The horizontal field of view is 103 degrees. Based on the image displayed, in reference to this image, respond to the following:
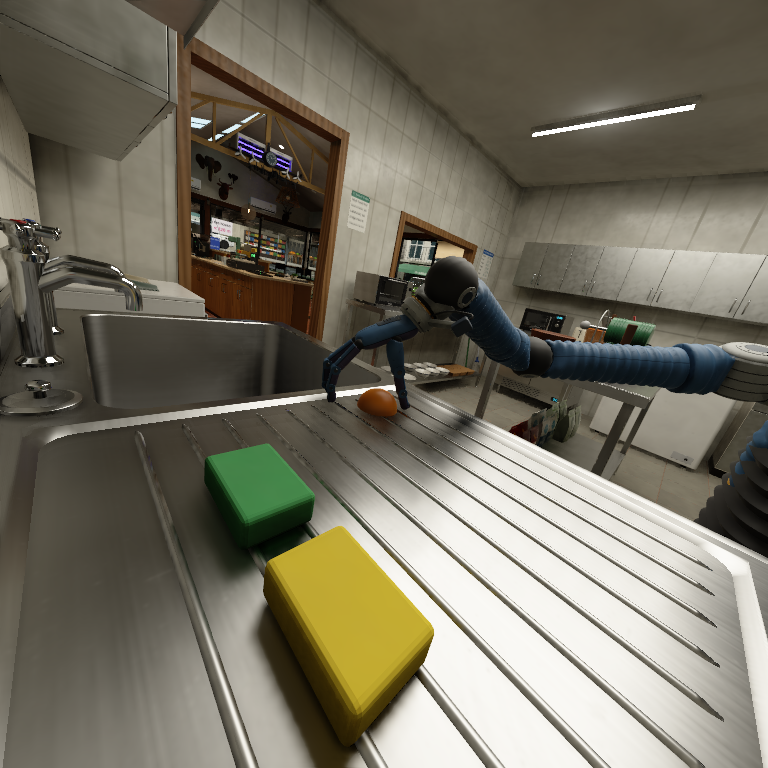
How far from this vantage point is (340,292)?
2.914 metres

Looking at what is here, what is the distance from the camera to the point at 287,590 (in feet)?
0.584

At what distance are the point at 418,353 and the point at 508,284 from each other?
6.076 ft

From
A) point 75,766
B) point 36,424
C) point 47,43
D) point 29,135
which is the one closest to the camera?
point 75,766

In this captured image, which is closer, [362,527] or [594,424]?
[362,527]

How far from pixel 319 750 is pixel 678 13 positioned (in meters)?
3.072

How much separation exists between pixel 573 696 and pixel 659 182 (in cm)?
490.8

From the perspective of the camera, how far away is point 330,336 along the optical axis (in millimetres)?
3017

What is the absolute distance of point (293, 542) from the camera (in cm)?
24.7

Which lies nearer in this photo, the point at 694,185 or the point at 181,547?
the point at 181,547

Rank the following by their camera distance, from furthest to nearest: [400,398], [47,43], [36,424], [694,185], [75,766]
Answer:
1. [694,185]
2. [47,43]
3. [400,398]
4. [36,424]
5. [75,766]

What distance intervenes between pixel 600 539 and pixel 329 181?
297.9cm

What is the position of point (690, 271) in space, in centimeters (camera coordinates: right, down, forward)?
(301.8, -110.8, 300.7)

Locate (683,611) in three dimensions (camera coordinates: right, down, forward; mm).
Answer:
(253, 192, 258)

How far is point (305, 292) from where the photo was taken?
4419 millimetres

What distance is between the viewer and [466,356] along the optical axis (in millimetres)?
4621

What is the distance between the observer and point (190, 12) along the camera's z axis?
563 mm

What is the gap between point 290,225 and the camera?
1181.0cm

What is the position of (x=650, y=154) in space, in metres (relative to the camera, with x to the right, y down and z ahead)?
(2.565, -2.209, 2.939)

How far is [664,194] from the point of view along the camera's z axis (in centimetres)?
332.0

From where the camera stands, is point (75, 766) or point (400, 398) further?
point (400, 398)

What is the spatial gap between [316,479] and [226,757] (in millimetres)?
201

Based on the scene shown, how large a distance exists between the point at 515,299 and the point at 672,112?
2407mm
